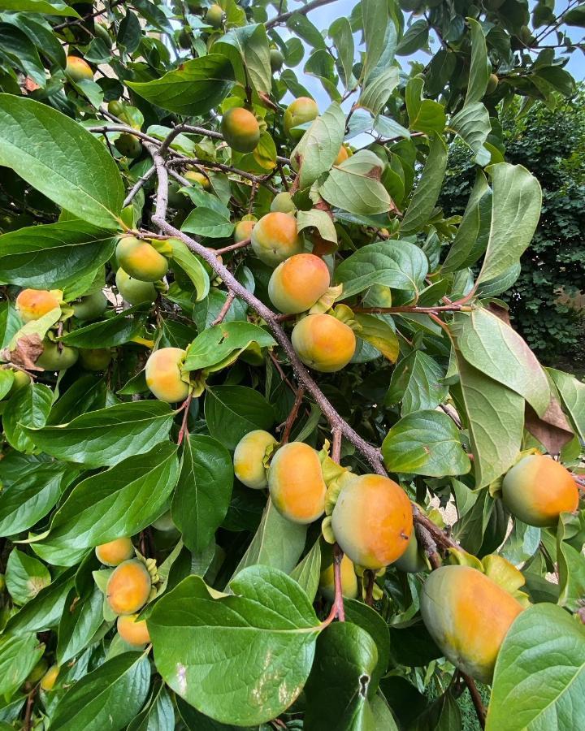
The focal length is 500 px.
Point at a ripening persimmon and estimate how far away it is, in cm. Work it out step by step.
Position in the image: (467, 617)
Opposite edges: (446, 566), (491, 680)
Span in pixels = √((491 - 446)² + (680 - 566)²) = 123 px
Actual span ≈ 7.5 cm
Distance from the camera = focal length · actual span / span in pixels = 500 · 7.5 / 123 = 30.5 cm
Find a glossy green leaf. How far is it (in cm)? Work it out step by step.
Position in the image: (108, 433)
Opposite edges: (41, 447), (171, 420)
Span in pixels = √((171 - 41)² + (447 - 420)²) = 133 px
Actual span ≈ 11.0 cm
Distance from the camera = focal length · actual span / span in pixels = 500 · 11.0 / 133 = 41.4 cm
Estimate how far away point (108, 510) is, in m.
0.383
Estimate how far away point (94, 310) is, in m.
0.583
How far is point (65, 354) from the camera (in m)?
0.529
